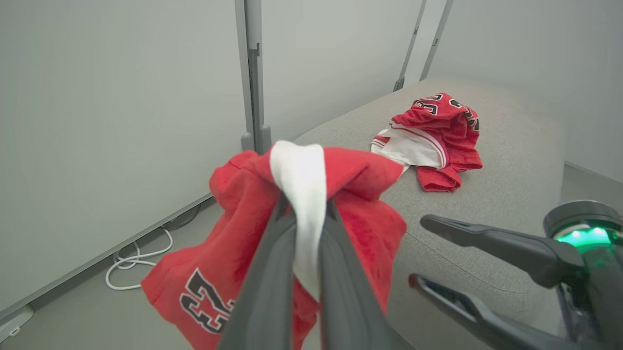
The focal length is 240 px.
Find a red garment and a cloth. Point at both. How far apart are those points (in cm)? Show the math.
Red garment: pixel (438, 115), depth ≈ 40.8 cm
Cloth: pixel (429, 139), depth ≈ 44.6 cm
Offset across the image ≈ 3.6 cm
Depth offset = 44.6 - 40.8 = 3.8 cm
Straight-line distance = √(offset across the image² + depth offset²) = √(3.6² + 3.8²) = 5.2 cm
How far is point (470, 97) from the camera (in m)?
0.813
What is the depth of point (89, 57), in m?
0.407
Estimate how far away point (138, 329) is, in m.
0.530
